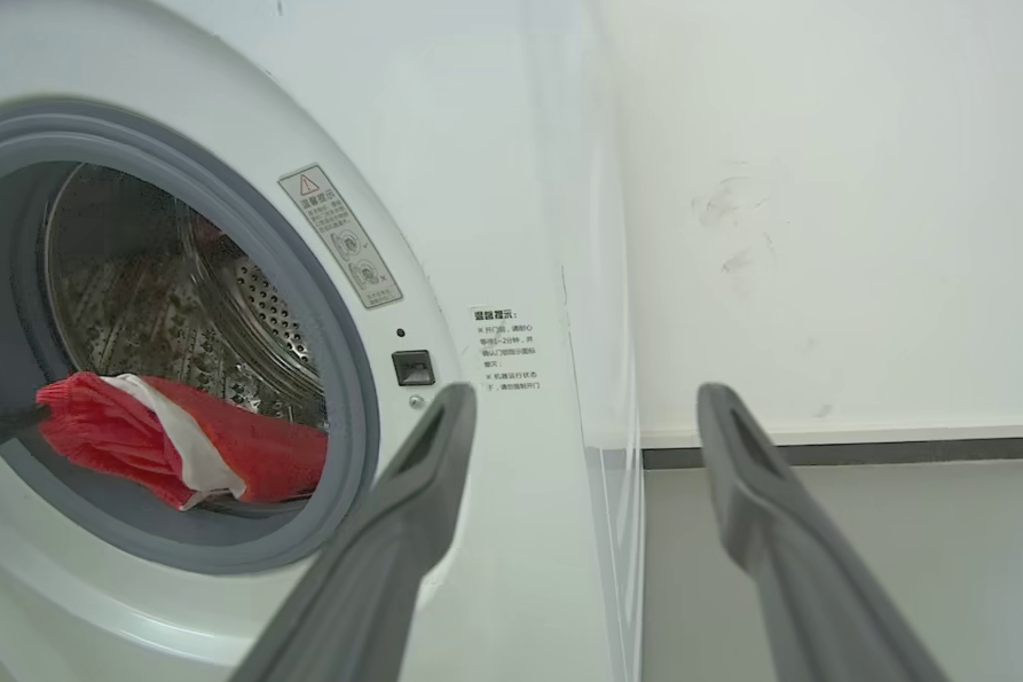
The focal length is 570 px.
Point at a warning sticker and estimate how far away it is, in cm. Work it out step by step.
Location: (308, 186)
Edges: (297, 171), (388, 301)
Apparent span = √((388 - 297)² + (301 - 171)²) = 159 px
True span ≈ 8.2 cm
Depth = focal length × true span / apparent span = 570 × 8.2 / 159 = 29.4 cm
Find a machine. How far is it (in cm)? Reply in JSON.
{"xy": [231, 177], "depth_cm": 30.6}
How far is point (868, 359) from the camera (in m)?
0.902
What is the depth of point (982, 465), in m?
0.936
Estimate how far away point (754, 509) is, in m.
0.085
